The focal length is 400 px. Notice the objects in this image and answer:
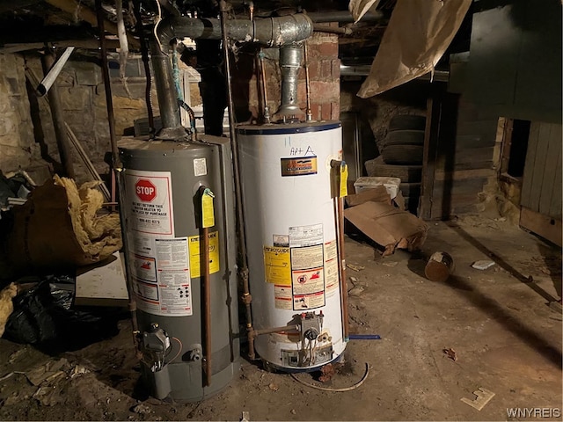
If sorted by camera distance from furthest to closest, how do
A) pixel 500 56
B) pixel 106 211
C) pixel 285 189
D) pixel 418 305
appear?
pixel 106 211, pixel 418 305, pixel 285 189, pixel 500 56

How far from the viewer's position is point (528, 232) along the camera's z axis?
3725mm

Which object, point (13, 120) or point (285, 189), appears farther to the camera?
point (13, 120)

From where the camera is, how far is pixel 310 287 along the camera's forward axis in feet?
5.51

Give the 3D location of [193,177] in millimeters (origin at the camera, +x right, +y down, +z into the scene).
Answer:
(-322, -125, 1463)

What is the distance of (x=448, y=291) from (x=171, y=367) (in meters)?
1.82

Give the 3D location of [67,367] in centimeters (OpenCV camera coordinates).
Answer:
(-101, 74, 188)

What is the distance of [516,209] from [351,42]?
2321 mm

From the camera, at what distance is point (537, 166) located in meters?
3.62

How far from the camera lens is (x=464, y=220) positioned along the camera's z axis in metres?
4.11

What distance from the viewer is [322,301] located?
67.6 inches

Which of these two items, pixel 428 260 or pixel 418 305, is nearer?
pixel 418 305

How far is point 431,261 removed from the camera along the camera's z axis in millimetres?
2760

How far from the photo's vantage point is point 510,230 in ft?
12.4

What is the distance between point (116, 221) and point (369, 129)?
3.75 meters

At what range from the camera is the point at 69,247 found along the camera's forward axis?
7.89 feet

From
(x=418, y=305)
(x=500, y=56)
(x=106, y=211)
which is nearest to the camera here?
(x=500, y=56)

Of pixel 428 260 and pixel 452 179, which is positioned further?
pixel 452 179

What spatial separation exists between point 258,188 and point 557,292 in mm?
2177

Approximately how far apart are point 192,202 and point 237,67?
86 cm

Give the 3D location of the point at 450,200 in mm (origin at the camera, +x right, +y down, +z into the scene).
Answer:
(1774, -115, 4168)

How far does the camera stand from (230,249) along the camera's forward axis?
1664 millimetres

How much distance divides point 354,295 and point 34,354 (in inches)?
70.6
